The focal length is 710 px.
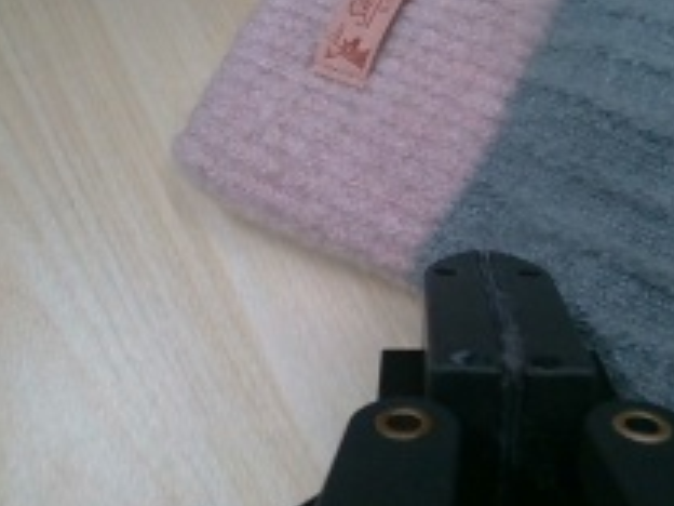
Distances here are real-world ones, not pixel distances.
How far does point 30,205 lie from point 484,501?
0.107 meters

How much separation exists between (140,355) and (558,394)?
0.255ft

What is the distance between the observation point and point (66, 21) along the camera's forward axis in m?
0.162

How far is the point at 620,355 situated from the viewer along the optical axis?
9.0cm

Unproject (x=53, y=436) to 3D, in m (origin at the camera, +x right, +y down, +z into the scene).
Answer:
(-0.046, 0.030, 0.120)

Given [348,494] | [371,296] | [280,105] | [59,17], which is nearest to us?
[348,494]

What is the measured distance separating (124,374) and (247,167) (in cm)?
4.3

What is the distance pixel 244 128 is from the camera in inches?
5.47

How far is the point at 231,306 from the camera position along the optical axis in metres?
0.124

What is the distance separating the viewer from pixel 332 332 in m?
0.118

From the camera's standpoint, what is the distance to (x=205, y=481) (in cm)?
11.2

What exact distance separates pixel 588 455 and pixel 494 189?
0.052 m

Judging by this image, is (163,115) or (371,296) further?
(163,115)

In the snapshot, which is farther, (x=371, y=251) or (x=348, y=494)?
(x=371, y=251)

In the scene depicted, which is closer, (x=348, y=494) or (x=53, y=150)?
(x=348, y=494)

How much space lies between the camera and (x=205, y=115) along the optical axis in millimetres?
143

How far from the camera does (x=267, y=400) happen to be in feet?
0.378

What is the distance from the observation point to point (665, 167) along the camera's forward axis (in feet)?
0.320

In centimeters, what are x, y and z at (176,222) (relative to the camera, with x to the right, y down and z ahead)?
(-2.9, -0.6, 13.3)

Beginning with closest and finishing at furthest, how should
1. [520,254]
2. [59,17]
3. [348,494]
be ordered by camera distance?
[348,494], [520,254], [59,17]

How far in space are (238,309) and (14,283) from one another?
43 mm

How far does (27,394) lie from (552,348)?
0.092 metres

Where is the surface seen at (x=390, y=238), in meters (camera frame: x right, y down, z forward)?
(0.010, -0.003, 0.123)
